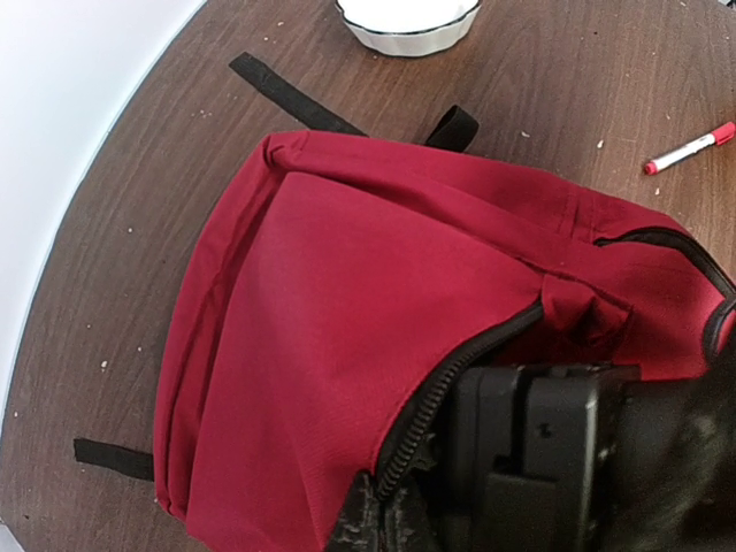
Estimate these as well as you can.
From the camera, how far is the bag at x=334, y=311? Its depth is about 0.135 m.
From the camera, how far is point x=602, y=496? Its depth is about 0.066 m.
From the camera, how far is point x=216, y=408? Its depth is about 0.183 m.
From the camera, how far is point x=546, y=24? Its depth is about 0.309 m.
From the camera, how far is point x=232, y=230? Its depth is about 0.219 m.
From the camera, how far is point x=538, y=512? Its depth is about 0.063 m.
